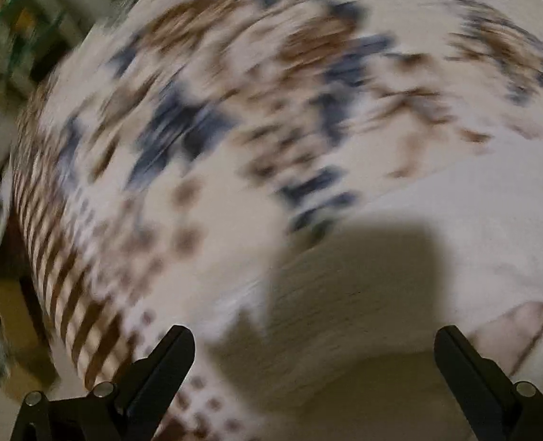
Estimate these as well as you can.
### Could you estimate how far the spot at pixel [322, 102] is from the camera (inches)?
8

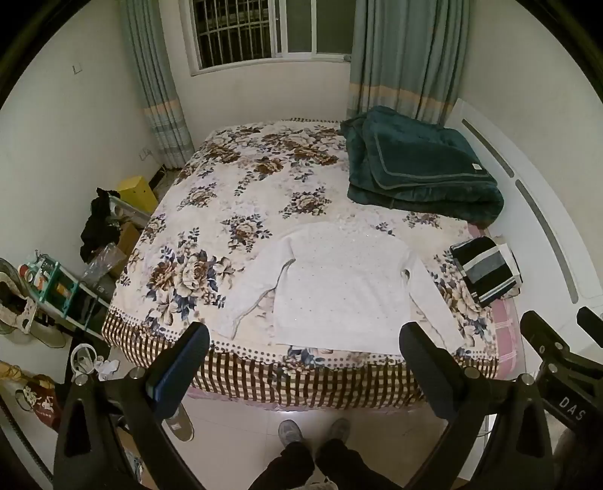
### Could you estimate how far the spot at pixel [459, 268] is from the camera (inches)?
32

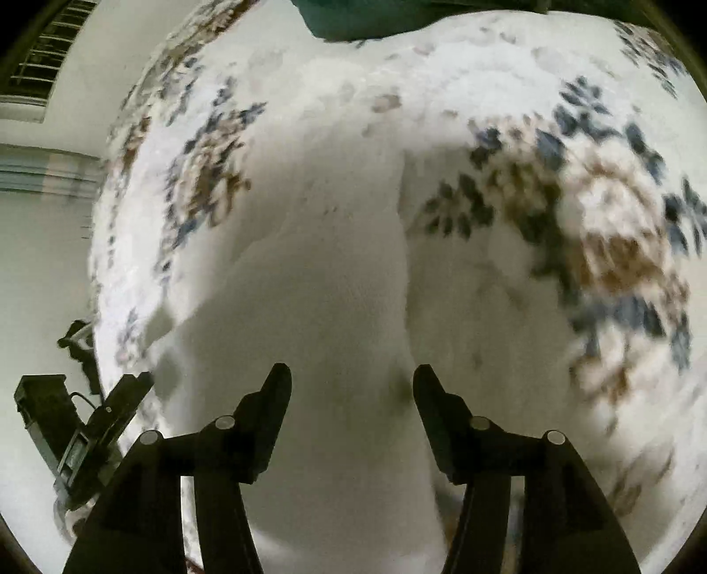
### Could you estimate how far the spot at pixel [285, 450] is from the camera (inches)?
6

